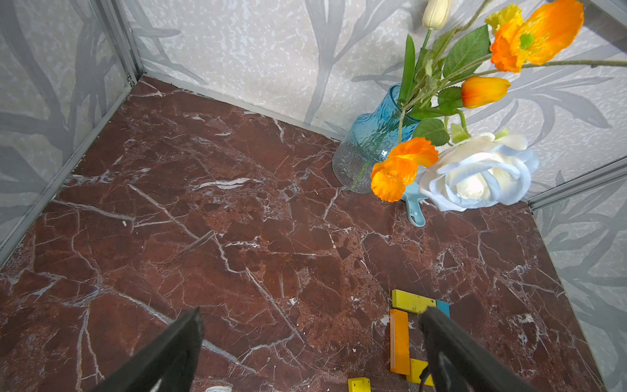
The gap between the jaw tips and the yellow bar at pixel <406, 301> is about 38 cm.
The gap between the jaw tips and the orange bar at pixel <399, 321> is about 36 cm.
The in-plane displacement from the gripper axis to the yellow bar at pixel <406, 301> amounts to 17 cm right and 26 cm down.
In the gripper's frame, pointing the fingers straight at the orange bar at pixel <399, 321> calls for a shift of 15 cm right and 27 cm down.
